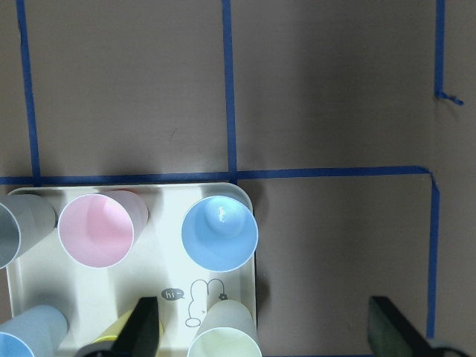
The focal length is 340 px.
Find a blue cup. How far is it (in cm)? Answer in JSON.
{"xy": [219, 226], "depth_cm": 41.2}
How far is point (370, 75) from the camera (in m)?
0.390
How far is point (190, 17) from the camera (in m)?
0.387
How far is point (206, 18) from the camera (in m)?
0.387
